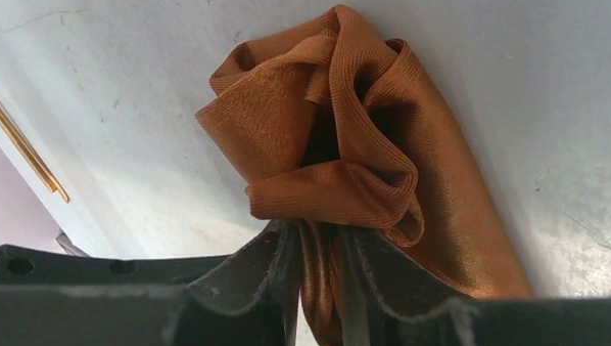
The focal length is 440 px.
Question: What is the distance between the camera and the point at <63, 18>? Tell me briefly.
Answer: Close to 21.9 cm.

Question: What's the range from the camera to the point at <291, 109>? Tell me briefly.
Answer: 11.9 cm, roughly.

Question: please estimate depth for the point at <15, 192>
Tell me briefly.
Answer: About 62.9 cm.

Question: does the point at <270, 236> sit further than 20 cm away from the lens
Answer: no

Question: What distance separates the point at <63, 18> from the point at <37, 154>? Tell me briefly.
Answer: Roughly 25.8 cm in a straight line.

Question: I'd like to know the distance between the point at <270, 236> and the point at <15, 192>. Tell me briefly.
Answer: Roughly 65.4 cm in a straight line.

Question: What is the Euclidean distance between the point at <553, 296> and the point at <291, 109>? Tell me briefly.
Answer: 9.4 cm

